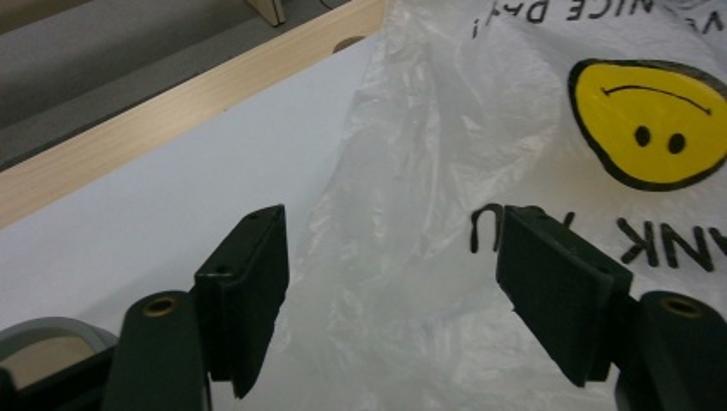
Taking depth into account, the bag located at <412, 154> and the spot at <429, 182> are 3 centimetres apart.
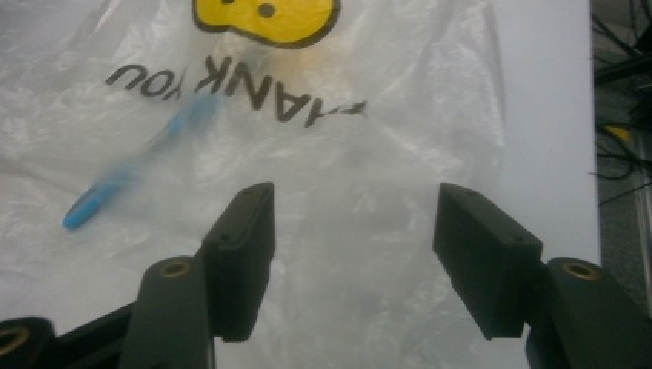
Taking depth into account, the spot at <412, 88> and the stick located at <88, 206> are 22 centimetres apart.
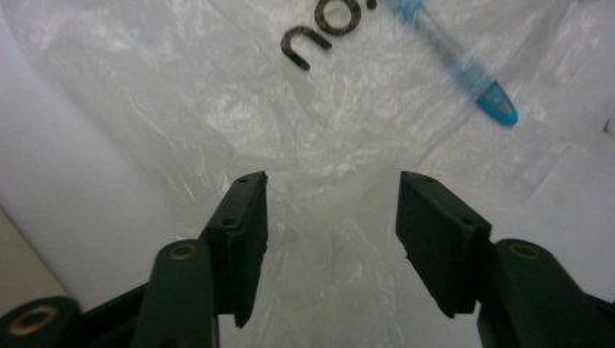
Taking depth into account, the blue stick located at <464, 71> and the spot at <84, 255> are 23 centimetres apart.
